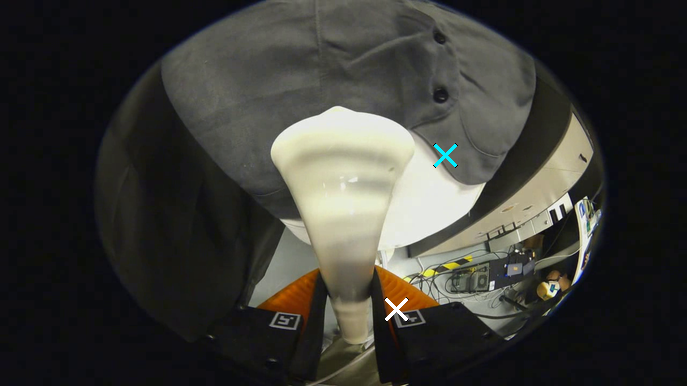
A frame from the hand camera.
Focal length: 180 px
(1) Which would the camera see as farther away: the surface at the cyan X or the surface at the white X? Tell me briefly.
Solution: The surface at the cyan X is farther.
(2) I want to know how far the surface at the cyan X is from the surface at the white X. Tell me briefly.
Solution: Approximately 18.8 centimeters.
